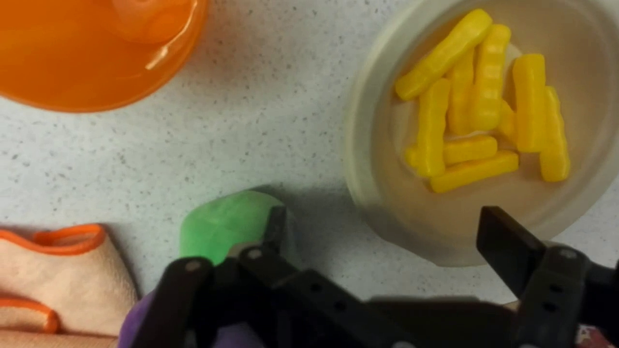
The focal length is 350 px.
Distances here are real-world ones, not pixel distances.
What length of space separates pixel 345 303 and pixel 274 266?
2.9 centimetres

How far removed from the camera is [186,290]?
9.5 cm

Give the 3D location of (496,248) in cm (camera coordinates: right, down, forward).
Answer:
(7.5, 3.0, 14.4)

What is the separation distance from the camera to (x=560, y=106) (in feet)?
0.653

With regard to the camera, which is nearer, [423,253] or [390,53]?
[390,53]

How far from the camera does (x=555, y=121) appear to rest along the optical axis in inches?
7.56

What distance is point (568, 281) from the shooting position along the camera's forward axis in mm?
92

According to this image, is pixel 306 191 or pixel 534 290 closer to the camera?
pixel 534 290

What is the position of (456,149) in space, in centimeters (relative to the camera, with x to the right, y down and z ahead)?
(8.1, -1.4, 19.7)

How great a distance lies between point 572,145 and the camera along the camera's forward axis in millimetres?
200

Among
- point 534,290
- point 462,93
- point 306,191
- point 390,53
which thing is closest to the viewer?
point 534,290

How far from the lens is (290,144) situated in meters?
0.196

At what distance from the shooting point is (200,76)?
176mm

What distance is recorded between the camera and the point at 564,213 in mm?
205

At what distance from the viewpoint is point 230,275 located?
0.108 m

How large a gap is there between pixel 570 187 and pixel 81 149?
0.869ft

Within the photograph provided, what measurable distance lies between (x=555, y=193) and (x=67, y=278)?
27.9 centimetres

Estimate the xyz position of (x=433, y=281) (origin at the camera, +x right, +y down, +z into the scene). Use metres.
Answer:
(0.087, 0.076, 0.252)

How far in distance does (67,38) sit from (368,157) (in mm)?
132

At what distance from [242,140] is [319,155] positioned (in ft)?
0.144

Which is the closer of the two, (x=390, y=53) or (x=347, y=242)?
(x=390, y=53)

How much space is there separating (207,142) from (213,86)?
0.030 m

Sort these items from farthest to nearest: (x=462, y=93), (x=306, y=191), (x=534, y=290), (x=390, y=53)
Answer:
(x=306, y=191)
(x=462, y=93)
(x=390, y=53)
(x=534, y=290)
